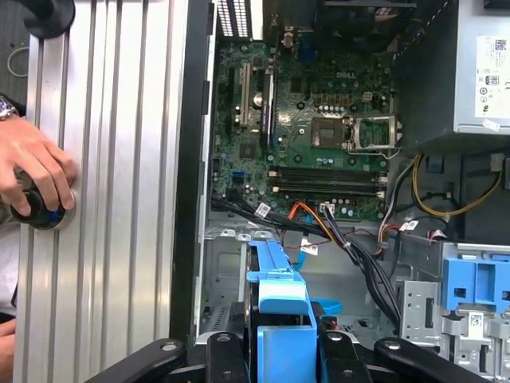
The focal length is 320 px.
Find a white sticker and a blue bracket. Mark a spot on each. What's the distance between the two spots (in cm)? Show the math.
White sticker: pixel (492, 56), depth: about 29.8 cm
Blue bracket: pixel (476, 281), depth: about 28.1 cm
Offset in the image plane: about 21.1 cm
Depth offset = 29.8 - 28.1 = 1.7 cm
Straight-line distance = sqrt(offset in the image plane^2 + depth offset^2) = sqrt(21.1^2 + 1.7^2) = 21.2 cm
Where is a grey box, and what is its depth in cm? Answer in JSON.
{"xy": [436, 76], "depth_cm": 33.5}
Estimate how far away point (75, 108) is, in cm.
47.5
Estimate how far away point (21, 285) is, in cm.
47.0
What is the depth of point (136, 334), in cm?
46.3
